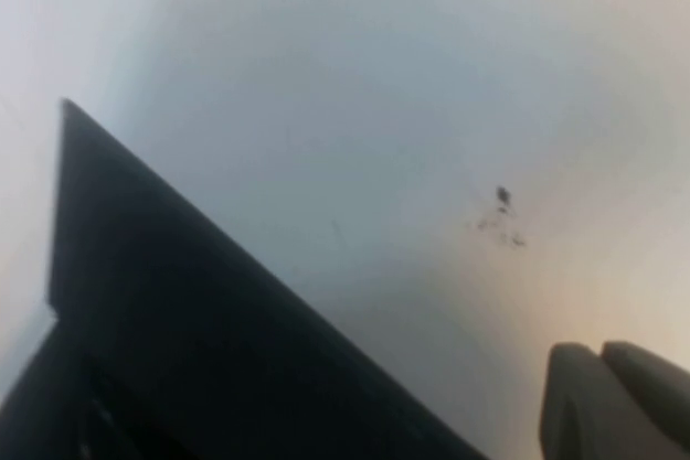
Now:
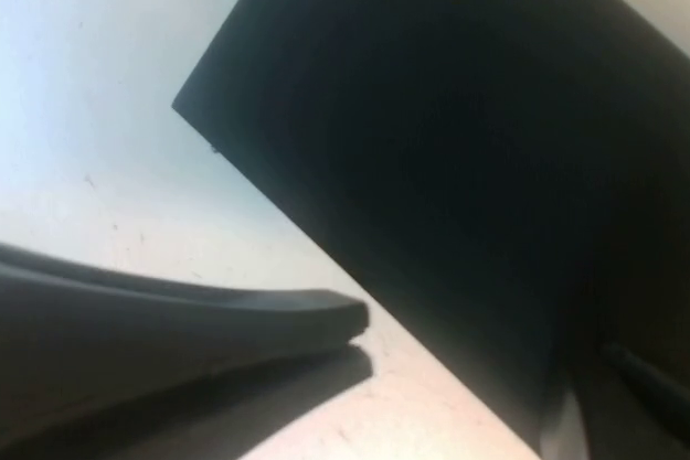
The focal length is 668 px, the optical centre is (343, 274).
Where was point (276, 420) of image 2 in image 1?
out of view
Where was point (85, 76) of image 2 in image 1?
out of view
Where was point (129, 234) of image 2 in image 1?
out of view
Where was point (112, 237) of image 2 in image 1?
out of view
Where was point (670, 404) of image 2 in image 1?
on the gripper
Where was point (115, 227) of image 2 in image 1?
out of view
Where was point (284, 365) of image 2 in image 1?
out of view
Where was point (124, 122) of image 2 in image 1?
out of view
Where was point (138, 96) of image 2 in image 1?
out of view
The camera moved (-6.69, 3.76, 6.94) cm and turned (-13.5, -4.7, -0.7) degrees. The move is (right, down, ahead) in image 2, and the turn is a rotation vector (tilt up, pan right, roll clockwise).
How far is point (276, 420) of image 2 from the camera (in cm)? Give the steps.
Match in image 1: out of view, so can't triangulate
Estimated depth ≈ 13.2 cm
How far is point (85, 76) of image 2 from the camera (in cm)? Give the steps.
Match in image 1: out of view, so can't triangulate
Estimated depth ≈ 19.5 cm
